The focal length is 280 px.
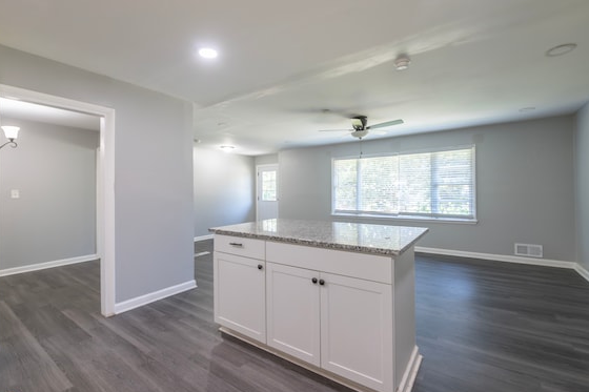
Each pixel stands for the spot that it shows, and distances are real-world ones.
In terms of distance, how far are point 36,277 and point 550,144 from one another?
8.02m

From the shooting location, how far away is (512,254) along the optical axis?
480cm

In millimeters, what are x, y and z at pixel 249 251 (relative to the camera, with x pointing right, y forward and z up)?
(-355, 2220, -437)

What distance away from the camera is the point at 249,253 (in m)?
2.22

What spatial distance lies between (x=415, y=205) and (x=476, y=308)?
2.88 m

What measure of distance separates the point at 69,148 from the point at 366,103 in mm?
4875

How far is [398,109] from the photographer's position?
391cm

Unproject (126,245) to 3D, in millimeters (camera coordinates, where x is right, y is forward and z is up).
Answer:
(-1750, 2912, -511)

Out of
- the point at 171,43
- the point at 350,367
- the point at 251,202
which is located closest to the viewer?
the point at 350,367

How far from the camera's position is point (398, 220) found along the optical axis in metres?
5.84

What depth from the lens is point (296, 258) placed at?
1.96 m

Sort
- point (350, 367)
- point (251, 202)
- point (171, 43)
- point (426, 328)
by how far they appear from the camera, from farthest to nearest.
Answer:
point (251, 202), point (426, 328), point (171, 43), point (350, 367)

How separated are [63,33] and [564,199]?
6.48 m

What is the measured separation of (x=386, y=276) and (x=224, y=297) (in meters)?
1.45

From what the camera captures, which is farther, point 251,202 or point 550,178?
point 251,202

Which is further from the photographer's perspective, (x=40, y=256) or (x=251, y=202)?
(x=251, y=202)

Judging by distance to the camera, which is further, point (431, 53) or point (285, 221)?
point (285, 221)

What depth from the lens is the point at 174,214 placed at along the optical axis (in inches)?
132

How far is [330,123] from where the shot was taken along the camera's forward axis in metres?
4.68

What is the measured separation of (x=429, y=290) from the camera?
3.53 m

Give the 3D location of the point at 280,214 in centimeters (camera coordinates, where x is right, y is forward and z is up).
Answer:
(-40, 784, -52)

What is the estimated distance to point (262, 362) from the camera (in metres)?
2.09

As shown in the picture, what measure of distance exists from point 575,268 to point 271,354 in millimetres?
4898
